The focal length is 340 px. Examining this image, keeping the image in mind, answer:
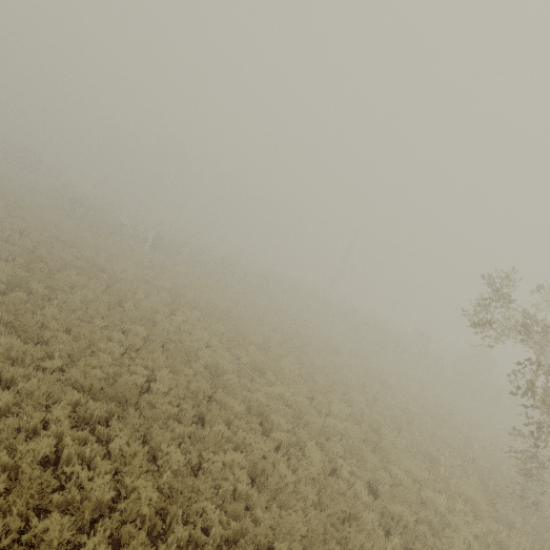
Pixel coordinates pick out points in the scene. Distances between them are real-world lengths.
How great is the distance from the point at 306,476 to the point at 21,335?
8.01 meters

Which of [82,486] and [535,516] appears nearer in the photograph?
[82,486]

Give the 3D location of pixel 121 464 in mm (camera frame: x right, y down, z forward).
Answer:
(-2832, 3488, 6106)

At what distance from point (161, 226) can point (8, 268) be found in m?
34.2

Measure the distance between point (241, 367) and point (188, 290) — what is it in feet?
26.0

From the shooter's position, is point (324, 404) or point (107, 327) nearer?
point (107, 327)

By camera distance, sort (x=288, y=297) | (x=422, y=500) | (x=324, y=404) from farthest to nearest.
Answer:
(x=288, y=297)
(x=324, y=404)
(x=422, y=500)

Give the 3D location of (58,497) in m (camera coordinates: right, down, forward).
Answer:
(-3.27, 3.36, 4.96)

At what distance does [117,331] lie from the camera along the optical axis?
11158 millimetres

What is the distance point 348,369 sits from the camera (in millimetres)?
18163

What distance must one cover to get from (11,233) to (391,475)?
18.8m

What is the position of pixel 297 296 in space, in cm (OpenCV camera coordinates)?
(207, 206, 3241)

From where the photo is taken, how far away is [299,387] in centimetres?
1270

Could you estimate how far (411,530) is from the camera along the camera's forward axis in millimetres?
8185

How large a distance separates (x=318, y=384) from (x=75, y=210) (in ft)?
83.3

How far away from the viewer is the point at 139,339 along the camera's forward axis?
1024 cm

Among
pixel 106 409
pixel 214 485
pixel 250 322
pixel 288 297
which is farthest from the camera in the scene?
pixel 288 297

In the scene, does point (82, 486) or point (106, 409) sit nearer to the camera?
point (82, 486)

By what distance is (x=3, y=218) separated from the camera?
705 inches

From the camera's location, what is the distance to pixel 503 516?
9.92 meters

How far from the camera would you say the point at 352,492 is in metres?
7.91

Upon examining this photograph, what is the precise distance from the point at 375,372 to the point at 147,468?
643 inches

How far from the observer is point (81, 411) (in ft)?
21.6
